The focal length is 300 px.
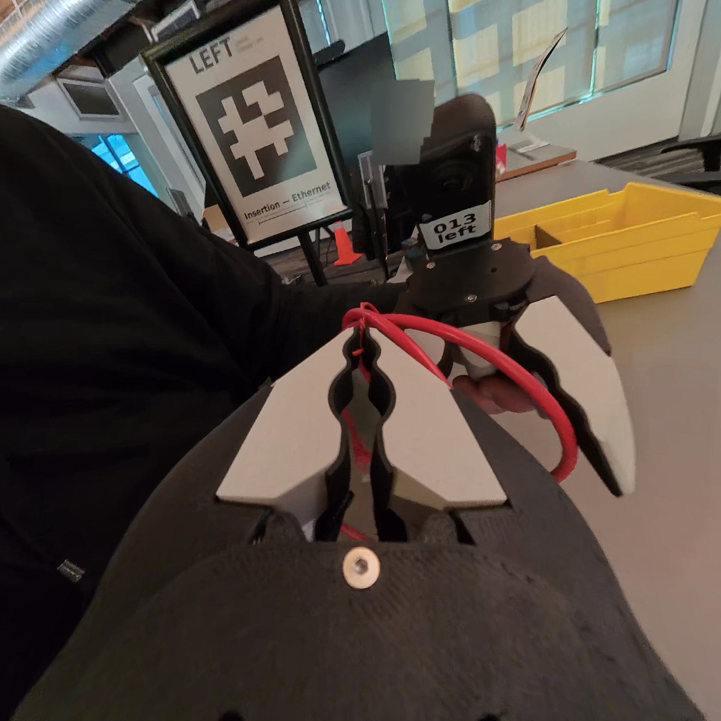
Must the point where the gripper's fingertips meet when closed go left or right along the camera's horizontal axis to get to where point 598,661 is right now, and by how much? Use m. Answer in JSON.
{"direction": "right", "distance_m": 0.032}

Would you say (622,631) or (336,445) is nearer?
(622,631)

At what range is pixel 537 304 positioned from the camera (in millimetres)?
157

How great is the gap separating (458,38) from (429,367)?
5443 millimetres

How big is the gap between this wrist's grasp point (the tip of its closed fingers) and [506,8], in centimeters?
549.5

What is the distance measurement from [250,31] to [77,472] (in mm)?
601

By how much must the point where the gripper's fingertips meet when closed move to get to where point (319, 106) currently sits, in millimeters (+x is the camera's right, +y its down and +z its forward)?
(-65, -387, 326)

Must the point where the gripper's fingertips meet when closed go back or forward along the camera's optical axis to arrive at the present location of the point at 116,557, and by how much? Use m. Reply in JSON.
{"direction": "back", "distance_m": 0.099}

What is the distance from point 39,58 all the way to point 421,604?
5200 mm

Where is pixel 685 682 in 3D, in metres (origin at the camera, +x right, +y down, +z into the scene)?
(0.166, 0.164, 0.154)

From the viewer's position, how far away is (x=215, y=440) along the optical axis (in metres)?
0.077

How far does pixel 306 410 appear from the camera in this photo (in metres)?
0.086

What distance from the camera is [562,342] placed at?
14.1 cm

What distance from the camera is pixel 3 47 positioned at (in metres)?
2.822

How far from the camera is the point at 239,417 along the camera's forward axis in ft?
0.274

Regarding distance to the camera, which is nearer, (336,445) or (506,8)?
(336,445)

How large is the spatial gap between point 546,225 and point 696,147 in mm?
1463

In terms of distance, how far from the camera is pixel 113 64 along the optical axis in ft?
13.254

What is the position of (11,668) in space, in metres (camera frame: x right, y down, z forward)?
(-0.214, 0.189, 0.185)

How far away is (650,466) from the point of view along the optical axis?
0.786ft

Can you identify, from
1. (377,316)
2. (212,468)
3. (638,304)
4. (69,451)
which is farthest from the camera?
(638,304)

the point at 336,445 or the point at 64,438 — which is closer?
the point at 336,445

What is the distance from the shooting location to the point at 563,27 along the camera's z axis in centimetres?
347.2

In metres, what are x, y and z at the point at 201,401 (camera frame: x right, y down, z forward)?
(-0.171, 0.044, 0.325)

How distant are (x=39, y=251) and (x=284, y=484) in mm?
314

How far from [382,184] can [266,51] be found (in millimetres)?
1501

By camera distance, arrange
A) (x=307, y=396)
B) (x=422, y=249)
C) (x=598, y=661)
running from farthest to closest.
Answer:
(x=422, y=249) → (x=307, y=396) → (x=598, y=661)
